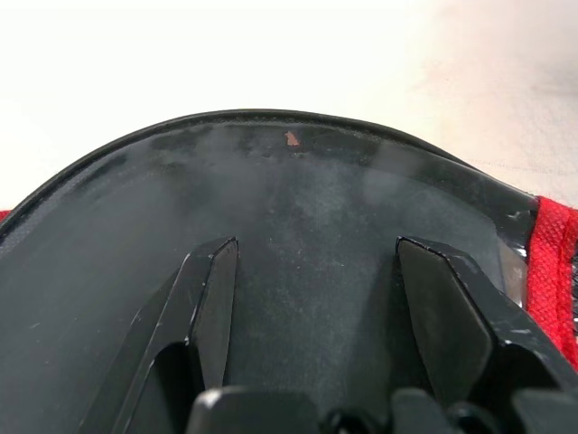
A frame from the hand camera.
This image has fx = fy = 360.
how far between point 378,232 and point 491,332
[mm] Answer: About 56 millimeters
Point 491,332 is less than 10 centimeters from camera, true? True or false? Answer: True
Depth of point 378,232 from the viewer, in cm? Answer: About 11.4 centimeters
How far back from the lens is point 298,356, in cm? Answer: About 9.3 centimeters
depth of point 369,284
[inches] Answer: About 4.1 inches
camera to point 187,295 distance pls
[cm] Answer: About 6.9 centimeters
